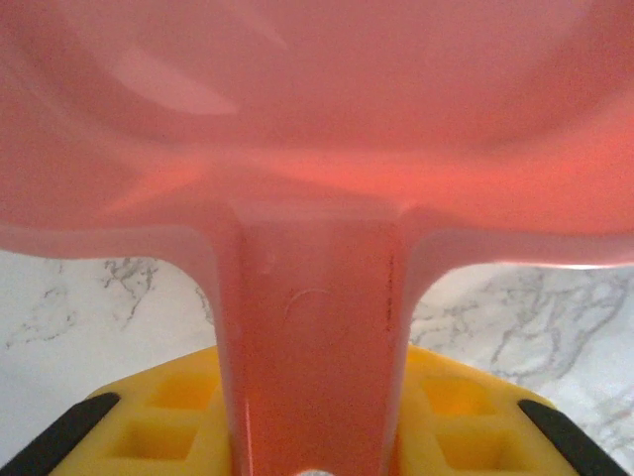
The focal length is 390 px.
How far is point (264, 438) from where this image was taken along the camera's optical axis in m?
0.07

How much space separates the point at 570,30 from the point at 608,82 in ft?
0.04

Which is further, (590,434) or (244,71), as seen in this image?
(590,434)

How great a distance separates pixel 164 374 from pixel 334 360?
33 millimetres

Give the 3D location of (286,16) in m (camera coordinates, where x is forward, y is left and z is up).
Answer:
(0.071, 0.005, 0.041)

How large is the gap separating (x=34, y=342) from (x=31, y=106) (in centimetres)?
8.4

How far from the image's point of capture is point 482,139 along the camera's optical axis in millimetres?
78

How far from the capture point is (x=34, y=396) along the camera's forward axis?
0.14 m

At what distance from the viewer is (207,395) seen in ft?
0.23

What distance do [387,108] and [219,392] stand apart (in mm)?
62

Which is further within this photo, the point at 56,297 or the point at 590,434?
the point at 590,434

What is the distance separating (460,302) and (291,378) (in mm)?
64

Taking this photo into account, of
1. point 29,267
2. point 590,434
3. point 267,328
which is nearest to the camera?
point 267,328

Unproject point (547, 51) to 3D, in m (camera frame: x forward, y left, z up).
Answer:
(0.072, -0.043, 0.035)

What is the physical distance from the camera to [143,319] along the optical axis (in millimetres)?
116

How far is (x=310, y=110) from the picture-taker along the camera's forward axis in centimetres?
7.7

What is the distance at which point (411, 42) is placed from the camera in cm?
7.2

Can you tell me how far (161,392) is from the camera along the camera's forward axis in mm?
67

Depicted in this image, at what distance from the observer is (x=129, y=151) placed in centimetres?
7.9

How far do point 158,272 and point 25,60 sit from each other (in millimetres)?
56

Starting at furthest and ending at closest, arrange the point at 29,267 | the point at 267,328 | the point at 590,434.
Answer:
the point at 590,434
the point at 29,267
the point at 267,328

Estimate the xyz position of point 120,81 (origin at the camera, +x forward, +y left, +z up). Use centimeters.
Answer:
(7.8, 3.9, 3.1)
